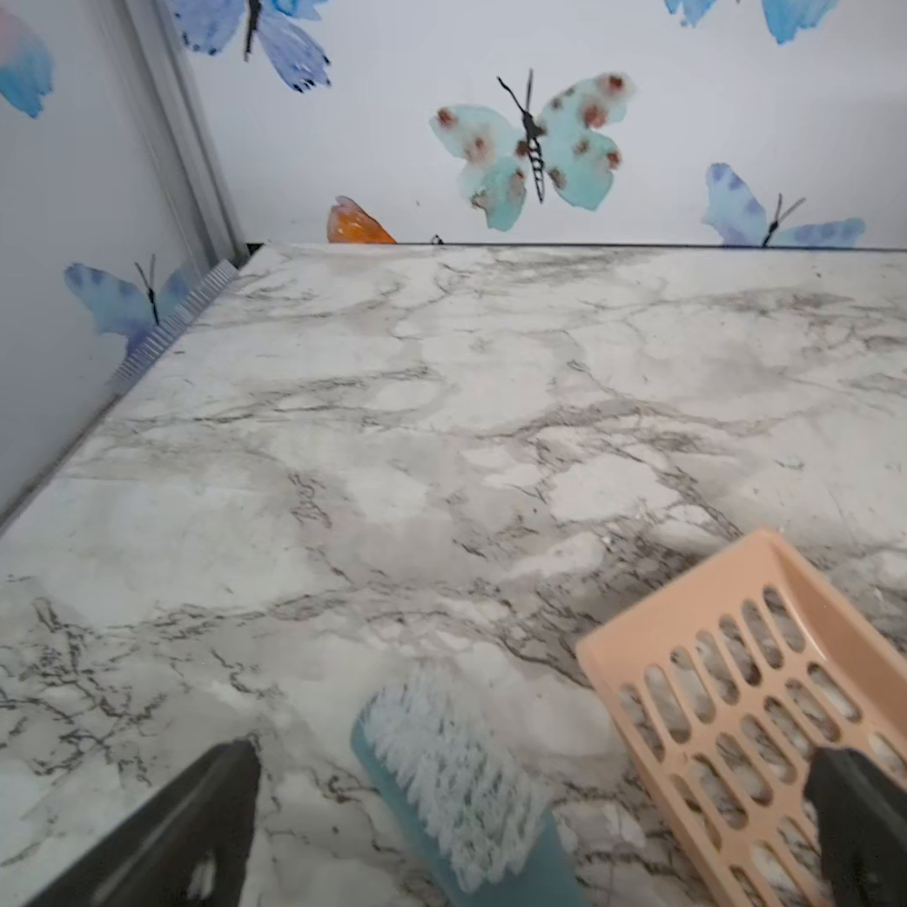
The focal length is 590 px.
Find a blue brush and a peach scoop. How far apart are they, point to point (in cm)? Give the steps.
Blue brush: pixel (455, 770), depth ≈ 17.4 cm
Peach scoop: pixel (752, 690), depth ≈ 19.2 cm
Offset across the image ≈ 9.6 cm
Depth offset = 19.2 - 17.4 = 1.8 cm
Total distance = sqrt(offset across the image^2 + depth offset^2) = sqrt(9.6^2 + 1.8^2) = 9.8 cm
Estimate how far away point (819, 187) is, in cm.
45.5
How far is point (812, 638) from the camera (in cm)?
20.4
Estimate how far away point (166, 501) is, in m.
0.268
